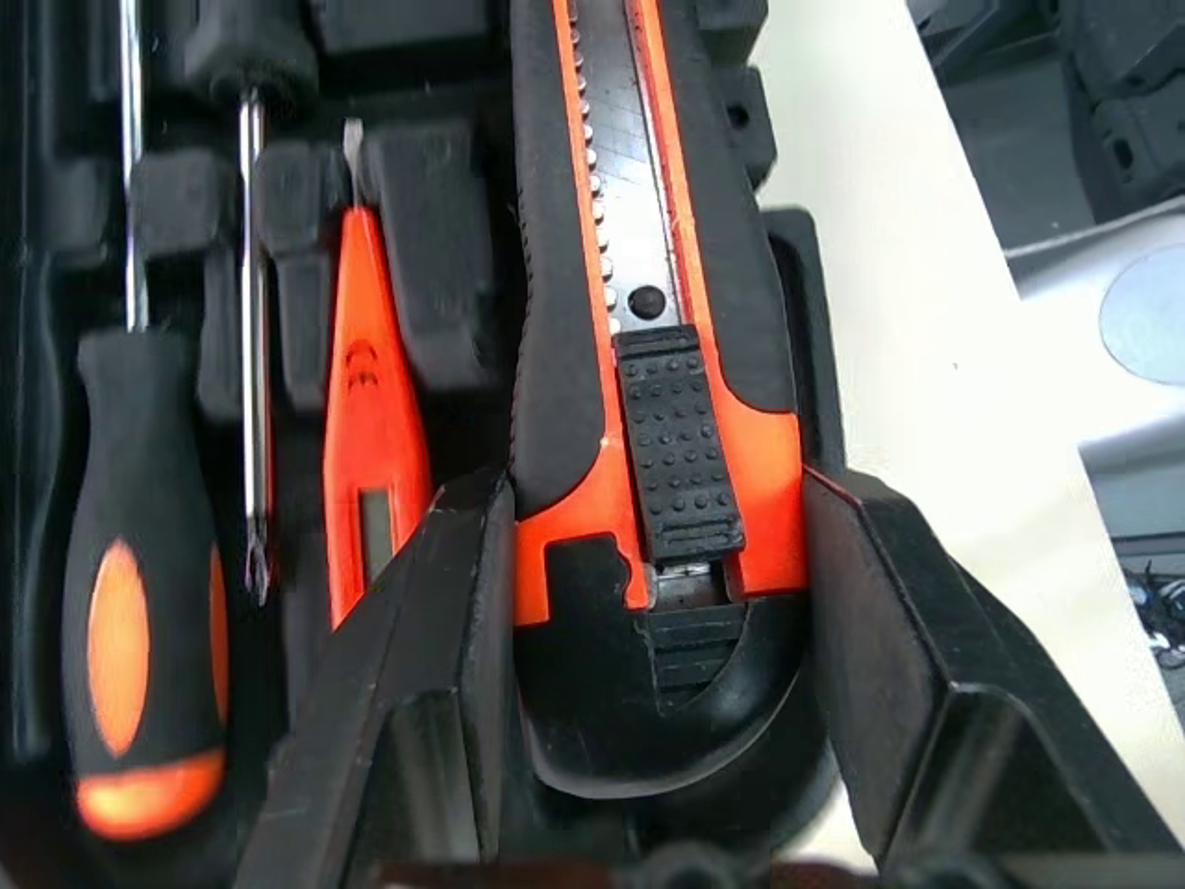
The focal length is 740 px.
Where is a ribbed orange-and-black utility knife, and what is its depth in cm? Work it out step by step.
Location: (639, 371)
Edges: (515, 399), (795, 393)
Apparent span = √((795 - 515)² + (399 - 393)²) = 280 px
True span ≈ 3.8 cm
Depth = focal length × true span / apparent span = 740 × 3.8 / 280 = 10.0 cm
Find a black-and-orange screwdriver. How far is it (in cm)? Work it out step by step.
Location: (139, 593)
Edges: (145, 271), (145, 838)
Apparent span = 838 - 271 = 567 px
True span ≈ 9.1 cm
Depth = focal length × true span / apparent span = 740 × 9.1 / 567 = 11.9 cm
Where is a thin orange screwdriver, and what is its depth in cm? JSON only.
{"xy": [373, 436], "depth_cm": 11.3}
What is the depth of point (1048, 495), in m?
0.136
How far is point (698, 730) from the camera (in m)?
0.089
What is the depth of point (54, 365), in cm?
12.3
